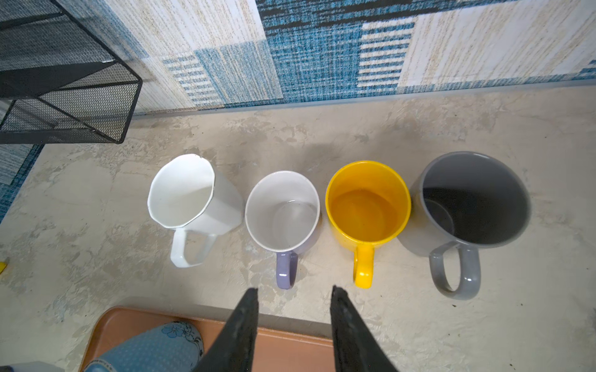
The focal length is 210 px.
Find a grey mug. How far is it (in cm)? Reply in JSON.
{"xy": [470, 198], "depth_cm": 22.4}
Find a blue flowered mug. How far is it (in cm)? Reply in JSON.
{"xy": [166, 349], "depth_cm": 22.9}
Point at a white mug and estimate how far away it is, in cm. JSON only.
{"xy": [282, 213], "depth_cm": 31.8}
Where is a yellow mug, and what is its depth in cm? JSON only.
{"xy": [369, 189], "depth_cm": 27.0}
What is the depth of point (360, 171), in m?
0.234
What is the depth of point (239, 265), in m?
0.307
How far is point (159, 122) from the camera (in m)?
0.452
